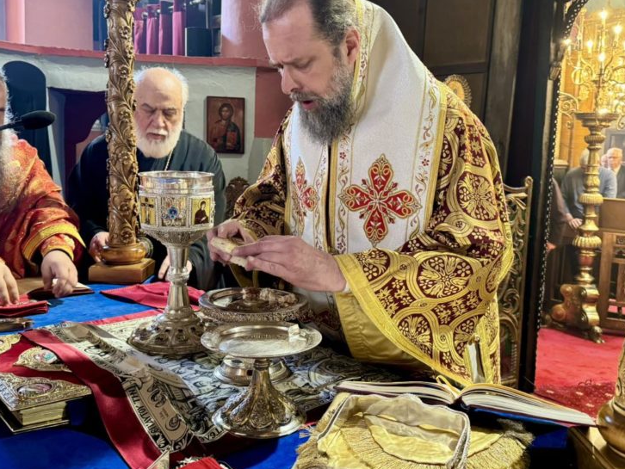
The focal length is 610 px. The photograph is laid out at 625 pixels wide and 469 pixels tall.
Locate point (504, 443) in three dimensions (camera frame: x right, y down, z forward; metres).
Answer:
(0.40, 0.43, 1.26)

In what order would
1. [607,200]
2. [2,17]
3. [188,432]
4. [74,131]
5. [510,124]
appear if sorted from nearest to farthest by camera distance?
[188,432], [74,131], [510,124], [607,200], [2,17]

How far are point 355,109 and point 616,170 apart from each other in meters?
6.08

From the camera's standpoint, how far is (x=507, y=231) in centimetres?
199

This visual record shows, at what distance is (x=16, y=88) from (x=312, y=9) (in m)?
2.17

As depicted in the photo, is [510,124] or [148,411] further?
[510,124]

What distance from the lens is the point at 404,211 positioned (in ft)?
6.77

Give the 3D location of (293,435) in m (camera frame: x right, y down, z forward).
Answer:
(-0.04, 0.46, 1.42)

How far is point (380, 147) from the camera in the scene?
83.3 inches

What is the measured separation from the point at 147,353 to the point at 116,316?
0.62 m

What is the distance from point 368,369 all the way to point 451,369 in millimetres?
254

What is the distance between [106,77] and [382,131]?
2.62 meters

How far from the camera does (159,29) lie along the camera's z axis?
7454 mm

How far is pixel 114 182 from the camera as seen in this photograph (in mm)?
3223

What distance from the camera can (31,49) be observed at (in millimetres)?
3628

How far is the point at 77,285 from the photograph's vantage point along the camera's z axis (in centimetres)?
283

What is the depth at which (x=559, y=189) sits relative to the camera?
270 inches

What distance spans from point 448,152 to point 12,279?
1.75 meters

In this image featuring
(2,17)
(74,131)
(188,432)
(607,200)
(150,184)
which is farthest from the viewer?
(2,17)

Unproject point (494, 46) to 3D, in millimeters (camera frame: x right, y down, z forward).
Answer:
(1451, -1495, 4813)

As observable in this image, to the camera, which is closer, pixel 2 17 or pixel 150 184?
pixel 150 184

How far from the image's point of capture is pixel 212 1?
23.9 ft

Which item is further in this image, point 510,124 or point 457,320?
point 510,124
